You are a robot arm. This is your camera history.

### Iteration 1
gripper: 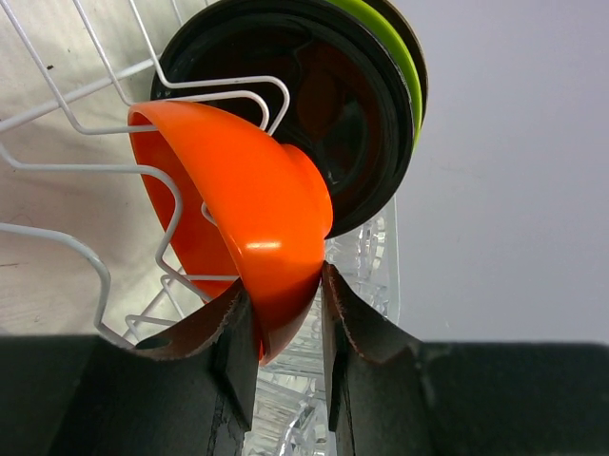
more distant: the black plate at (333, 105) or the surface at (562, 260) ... The surface at (562, 260).
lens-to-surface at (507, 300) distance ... 19 inches.
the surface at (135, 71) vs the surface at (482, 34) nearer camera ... The surface at (135, 71).

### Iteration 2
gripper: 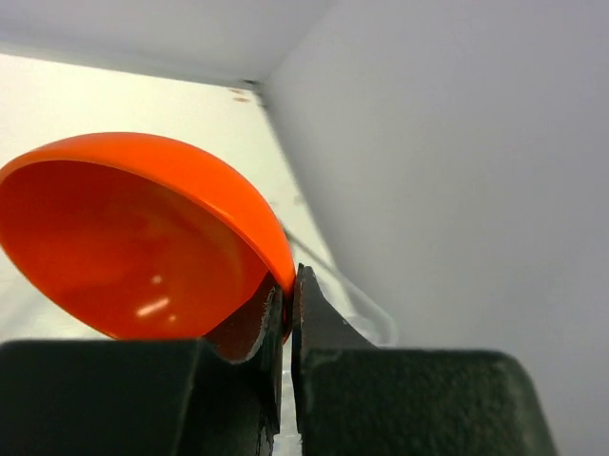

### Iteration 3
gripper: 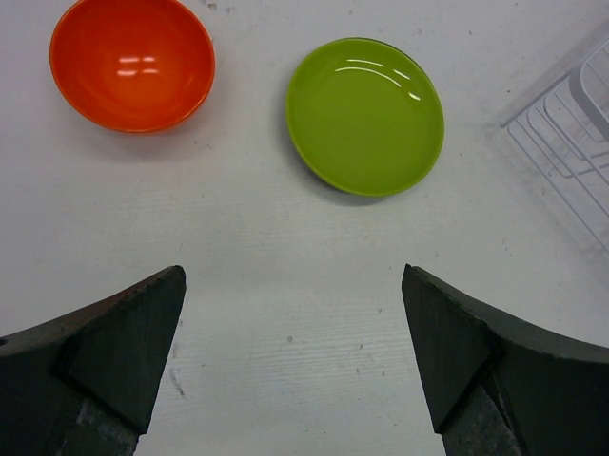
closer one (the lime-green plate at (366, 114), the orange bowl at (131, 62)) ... The orange bowl.
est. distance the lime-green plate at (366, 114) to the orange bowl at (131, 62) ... 8 inches.
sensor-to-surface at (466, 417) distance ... 4 inches.

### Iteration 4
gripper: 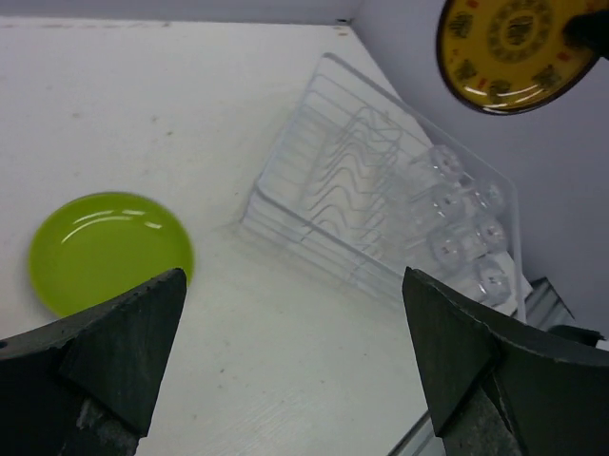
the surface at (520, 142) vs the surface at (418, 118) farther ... The surface at (418, 118).

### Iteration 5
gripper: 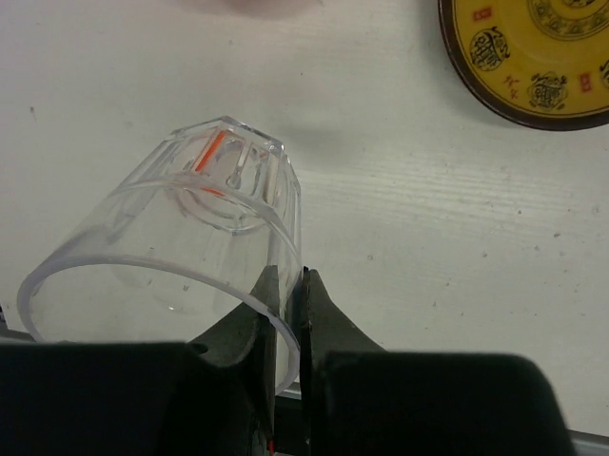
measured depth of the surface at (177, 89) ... 10 inches.
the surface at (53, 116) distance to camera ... 11 inches.
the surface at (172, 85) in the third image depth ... 12 inches.
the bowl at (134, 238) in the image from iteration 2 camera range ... 6 inches.
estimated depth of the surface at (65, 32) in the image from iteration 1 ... 7 inches.
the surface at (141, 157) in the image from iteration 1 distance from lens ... 7 inches.
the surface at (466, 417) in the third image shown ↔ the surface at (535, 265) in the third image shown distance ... 14 inches.
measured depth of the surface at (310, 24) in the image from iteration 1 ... 7 inches.
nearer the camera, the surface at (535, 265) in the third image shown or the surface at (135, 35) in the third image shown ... The surface at (135, 35) in the third image shown.
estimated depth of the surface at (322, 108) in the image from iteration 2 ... 28 inches.
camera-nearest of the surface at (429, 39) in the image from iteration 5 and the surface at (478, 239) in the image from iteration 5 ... The surface at (429, 39) in the image from iteration 5.
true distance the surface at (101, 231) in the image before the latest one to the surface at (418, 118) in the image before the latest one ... 27 inches.
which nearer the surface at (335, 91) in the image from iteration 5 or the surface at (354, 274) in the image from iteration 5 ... The surface at (335, 91) in the image from iteration 5.
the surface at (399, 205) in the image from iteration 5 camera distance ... 11 inches.
